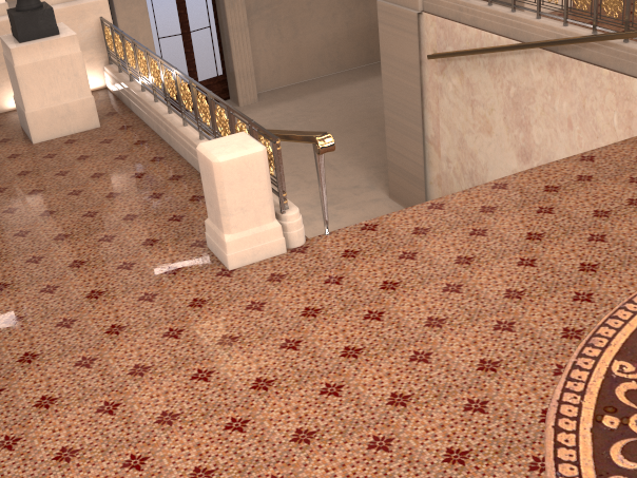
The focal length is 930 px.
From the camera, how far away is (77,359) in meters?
5.60

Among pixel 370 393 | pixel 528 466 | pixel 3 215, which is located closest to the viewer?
pixel 528 466

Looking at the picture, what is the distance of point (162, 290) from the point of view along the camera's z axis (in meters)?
6.26

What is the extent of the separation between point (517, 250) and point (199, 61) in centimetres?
1343

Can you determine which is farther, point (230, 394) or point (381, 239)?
point (381, 239)

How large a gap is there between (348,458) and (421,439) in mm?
383

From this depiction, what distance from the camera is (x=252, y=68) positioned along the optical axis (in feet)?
61.6

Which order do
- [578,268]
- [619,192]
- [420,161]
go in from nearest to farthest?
[578,268], [619,192], [420,161]

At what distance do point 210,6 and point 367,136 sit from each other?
14.4ft

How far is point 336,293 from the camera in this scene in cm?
600

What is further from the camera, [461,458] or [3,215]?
[3,215]

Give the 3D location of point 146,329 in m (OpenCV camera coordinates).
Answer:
(-1.10, 0.58, 5.83)

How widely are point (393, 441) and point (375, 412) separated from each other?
26cm

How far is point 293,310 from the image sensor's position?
19.2ft

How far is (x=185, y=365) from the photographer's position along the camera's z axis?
5427 millimetres

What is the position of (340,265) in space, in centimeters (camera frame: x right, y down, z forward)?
(15, 18, 634)

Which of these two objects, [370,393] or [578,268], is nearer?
[370,393]

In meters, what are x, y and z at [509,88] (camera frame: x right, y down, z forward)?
(2.19, -1.72, 10.91)

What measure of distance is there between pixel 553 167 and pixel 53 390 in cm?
424

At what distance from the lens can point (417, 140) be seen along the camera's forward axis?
13055 mm

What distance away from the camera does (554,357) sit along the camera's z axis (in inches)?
203

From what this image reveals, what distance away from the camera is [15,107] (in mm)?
10311

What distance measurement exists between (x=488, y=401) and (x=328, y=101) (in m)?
14.3
